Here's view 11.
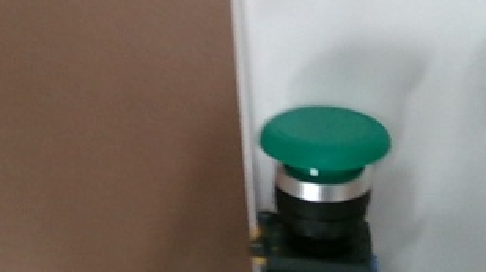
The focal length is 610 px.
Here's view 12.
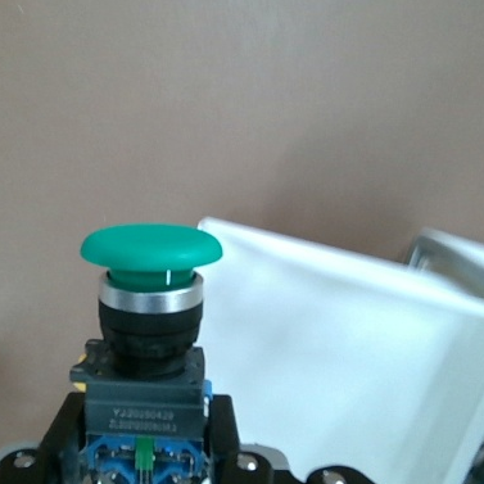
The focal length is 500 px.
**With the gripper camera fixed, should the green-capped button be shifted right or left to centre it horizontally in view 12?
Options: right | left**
right

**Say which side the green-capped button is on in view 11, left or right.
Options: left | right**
right

